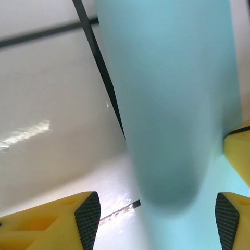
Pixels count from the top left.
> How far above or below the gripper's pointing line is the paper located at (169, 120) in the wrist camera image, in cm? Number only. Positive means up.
2.3
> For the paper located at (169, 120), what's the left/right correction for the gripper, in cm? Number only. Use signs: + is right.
0.6
